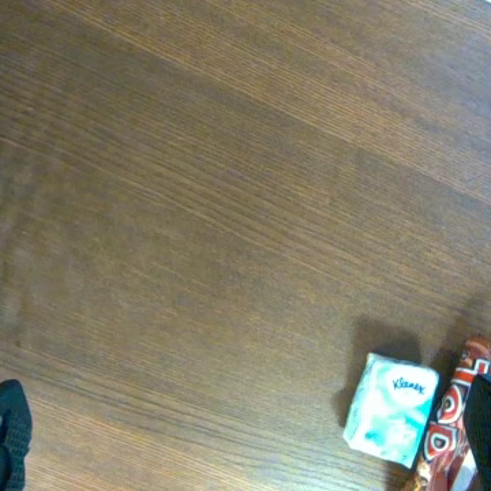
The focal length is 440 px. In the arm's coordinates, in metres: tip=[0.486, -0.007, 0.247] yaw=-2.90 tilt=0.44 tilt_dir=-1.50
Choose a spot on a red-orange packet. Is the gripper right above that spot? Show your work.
Red-orange packet: pixel (487, 360)
Spot straight below the gripper: (225, 283)
Error right in the image ≈ 0.204 m
Error up in the image ≈ -0.058 m
Image right, in the arm's axes = (cos(yaw), sin(yaw)) = (cos(-2.90), sin(-2.90)) = (-0.971, -0.239)
Image up, in the arm's axes = (-sin(yaw), cos(yaw)) = (0.239, -0.971)
Move = error right × image right + error up × image up = 0.204 × (-0.971, -0.239) + (-0.058) × (0.239, -0.971) = (-0.212, 0.008) m
New position = tip + move = (0.486, -0.007) + (-0.212, 0.008) = (0.274, 0.001) m
Distance to move = √((-0.212)² + 0.008²) = 0.212 m
Lined up (within 0.02 m)? 0.212 ≥ 0.02, so no
